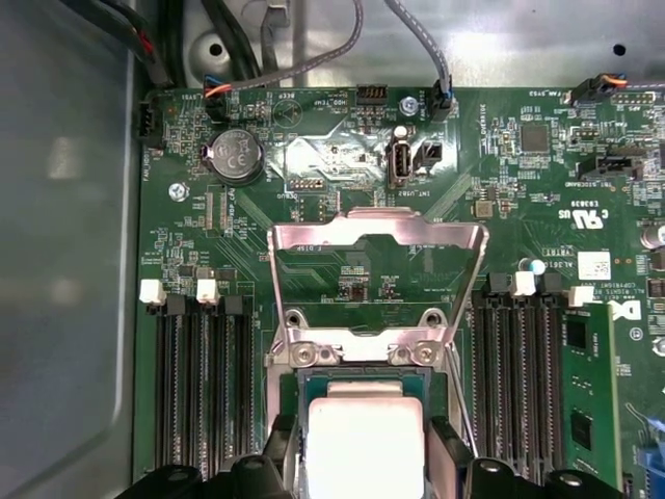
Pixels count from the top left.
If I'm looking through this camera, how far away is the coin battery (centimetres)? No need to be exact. 16 centimetres or so.
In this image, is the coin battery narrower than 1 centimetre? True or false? false
